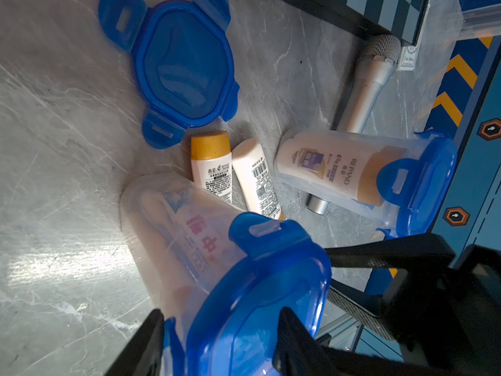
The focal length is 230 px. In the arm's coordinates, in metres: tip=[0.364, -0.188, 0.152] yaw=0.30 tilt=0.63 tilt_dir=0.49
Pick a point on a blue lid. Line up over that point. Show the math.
Blue lid: at (171, 35)
Where the gripper would land: (223, 320)
Error right in the image ≈ 0.045 m (measured in the arm's xy plane; from this camera angle, the point appears left of the landing spot)
Error up in the image ≈ 0.121 m
Image right, in the arm's axes = (cos(yaw), sin(yaw)) = (cos(0.30), sin(0.30)) = (0.955, 0.296)
Image up, in the arm's axes = (-sin(yaw), cos(yaw)) = (-0.296, 0.955)
Move = error right × image right + error up × image up = 0.045 × (0.955, 0.296) + 0.121 × (-0.296, 0.955) = (0.007, 0.129) m
New position = tip + move = (0.364, -0.188) + (0.007, 0.129) = (0.371, -0.059) m
Distance to move = √(0.007² + 0.129²) = 0.129 m
Lined up before the move (within 0.02 m)? 0.129 ≥ 0.02, so no
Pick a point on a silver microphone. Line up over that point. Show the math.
Silver microphone: at (378, 58)
Where the gripper would land: (223, 320)
Error right in the image ≈ 0.310 m
Error up in the image ≈ 0.123 m
Image right, in the arm's axes = (cos(yaw), sin(yaw)) = (cos(0.30), sin(0.30)) = (0.955, 0.296)
Image up, in the arm's axes = (-sin(yaw), cos(yaw)) = (-0.296, 0.955)
Move = error right × image right + error up × image up = 0.310 × (0.955, 0.296) + 0.123 × (-0.296, 0.955) = (0.260, 0.209) m
New position = tip + move = (0.364, -0.188) + (0.260, 0.209) = (0.624, 0.021) m
Distance to move = √(0.260² + 0.209²) = 0.334 m
Lined up before the move (within 0.02 m)? 0.334 ≥ 0.02, so no
